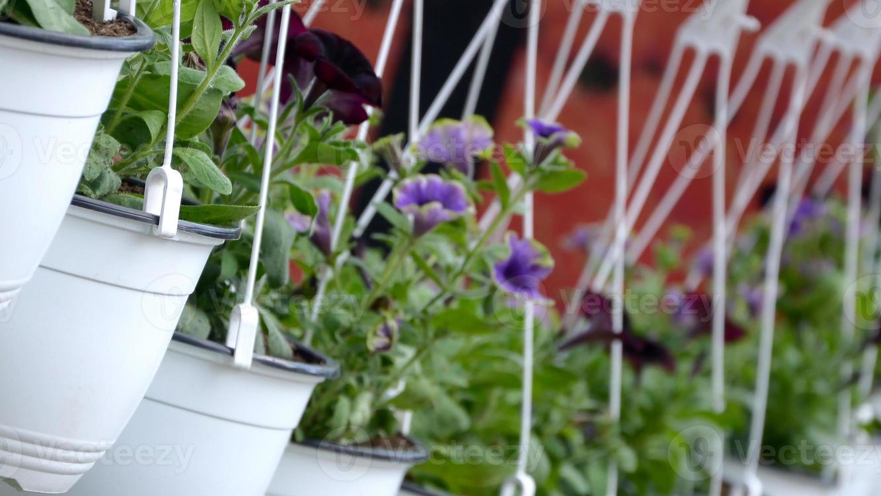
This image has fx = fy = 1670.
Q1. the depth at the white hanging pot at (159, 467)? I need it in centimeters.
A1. 93.0 cm or so.

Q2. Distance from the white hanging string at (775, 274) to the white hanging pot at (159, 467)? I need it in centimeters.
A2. Looks like 95.1 cm.

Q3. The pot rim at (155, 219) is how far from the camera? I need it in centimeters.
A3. Close to 84.1 cm.

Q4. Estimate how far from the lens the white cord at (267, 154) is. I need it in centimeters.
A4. Roughly 96.4 cm.

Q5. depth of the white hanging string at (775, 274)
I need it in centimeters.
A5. It's about 171.4 cm away.

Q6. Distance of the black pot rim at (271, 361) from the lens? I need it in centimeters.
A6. The depth is 92.8 cm.

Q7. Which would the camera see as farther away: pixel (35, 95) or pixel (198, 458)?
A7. Looks like pixel (198, 458).

